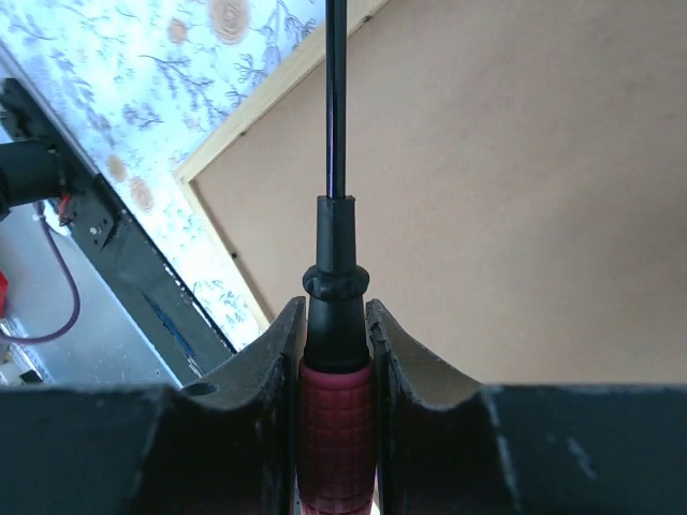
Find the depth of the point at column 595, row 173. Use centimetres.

20.4 cm

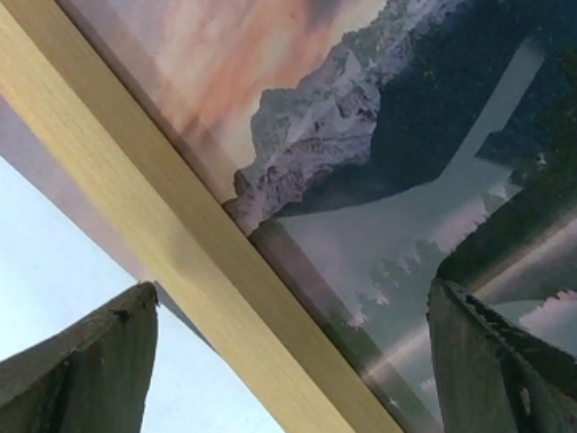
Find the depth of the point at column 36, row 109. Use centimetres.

15.8 cm

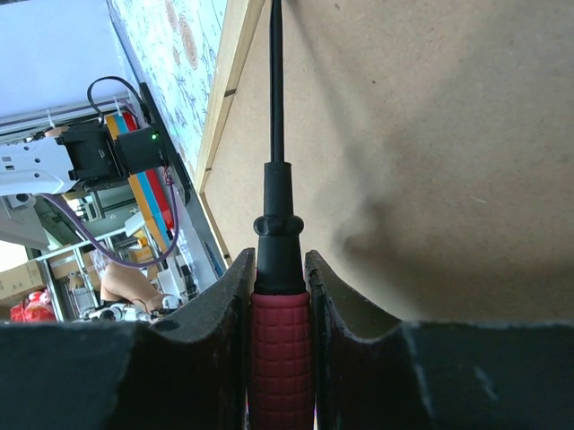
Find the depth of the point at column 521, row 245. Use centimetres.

7.6 cm

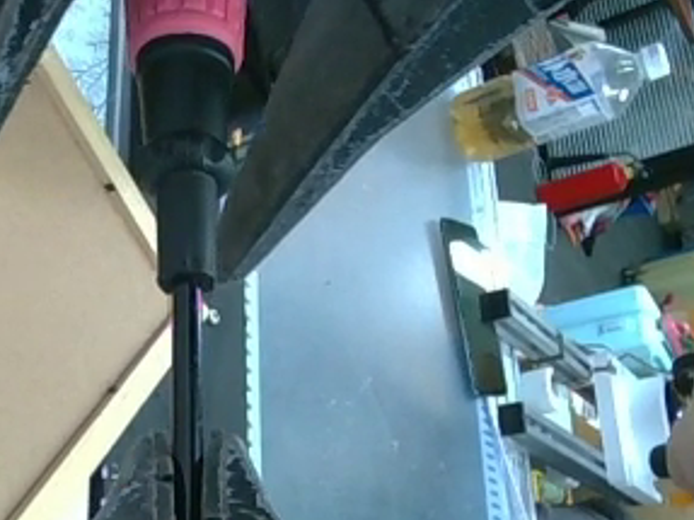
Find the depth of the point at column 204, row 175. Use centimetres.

14.7 cm

